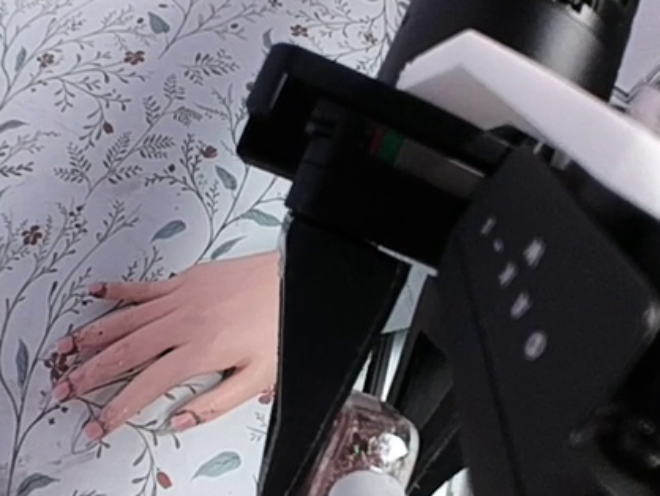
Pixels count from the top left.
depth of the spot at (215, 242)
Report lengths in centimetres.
Looks like 35.9 cm.
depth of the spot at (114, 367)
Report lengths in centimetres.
Looks like 28.2 cm.
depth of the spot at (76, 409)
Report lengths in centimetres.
Looks like 27.9 cm.
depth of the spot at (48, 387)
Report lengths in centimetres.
Looks like 27.9 cm.
